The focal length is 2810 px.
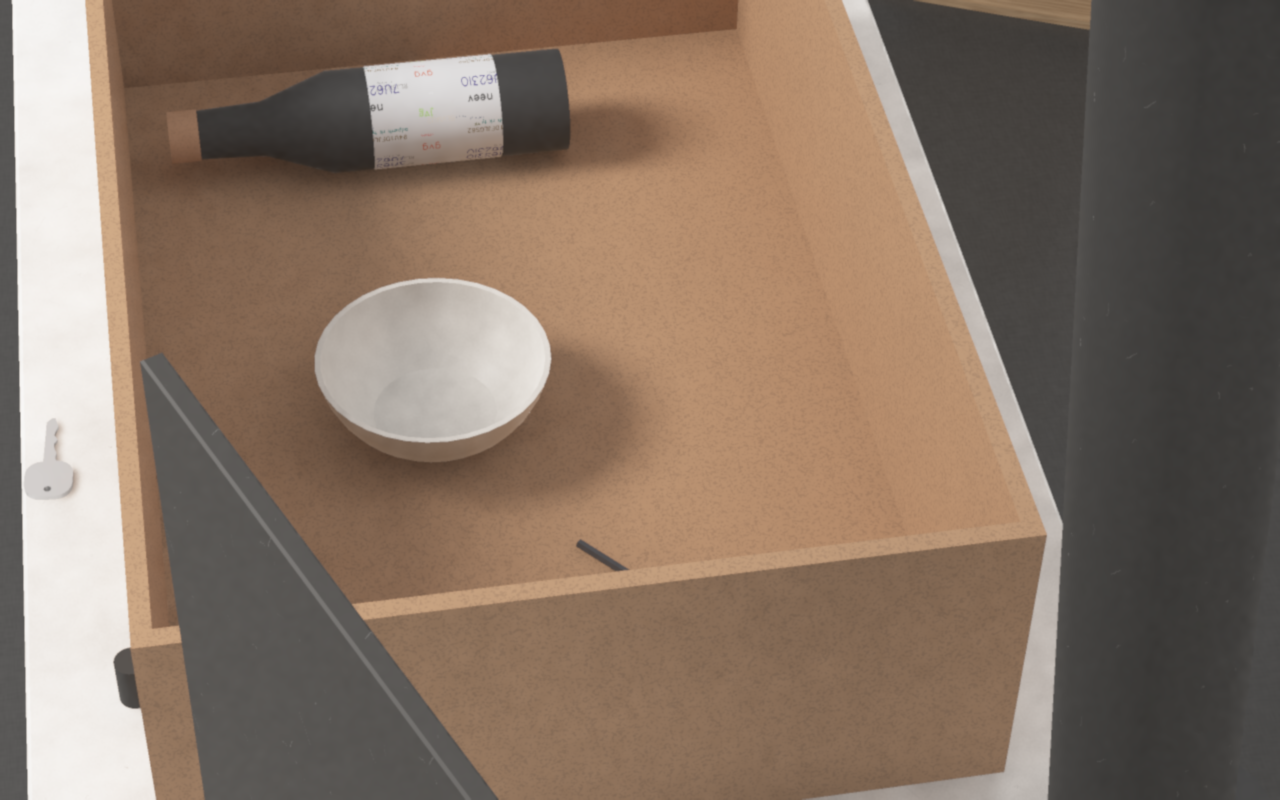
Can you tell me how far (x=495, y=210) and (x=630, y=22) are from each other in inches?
7.17

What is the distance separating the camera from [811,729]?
1305 mm

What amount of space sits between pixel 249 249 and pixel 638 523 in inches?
12.03

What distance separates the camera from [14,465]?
8.665 ft

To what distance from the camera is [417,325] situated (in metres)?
1.534

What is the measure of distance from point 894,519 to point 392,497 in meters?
0.263

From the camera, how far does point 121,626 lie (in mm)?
1411

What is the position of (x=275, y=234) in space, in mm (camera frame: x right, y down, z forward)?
(-210, -95, 1618)

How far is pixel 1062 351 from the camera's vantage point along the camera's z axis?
109.41 inches

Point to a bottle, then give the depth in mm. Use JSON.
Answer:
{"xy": [392, 115], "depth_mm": 1618}

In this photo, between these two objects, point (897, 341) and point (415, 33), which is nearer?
point (897, 341)

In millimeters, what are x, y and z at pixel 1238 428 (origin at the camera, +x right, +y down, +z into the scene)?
(184, 9, 864)

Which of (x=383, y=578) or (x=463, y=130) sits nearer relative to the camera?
(x=383, y=578)

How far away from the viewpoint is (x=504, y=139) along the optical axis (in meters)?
1.637

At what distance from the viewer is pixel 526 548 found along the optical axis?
1.449 meters

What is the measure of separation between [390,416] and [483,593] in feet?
1.049

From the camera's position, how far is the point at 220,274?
1.593 metres

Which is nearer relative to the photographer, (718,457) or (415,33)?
(718,457)
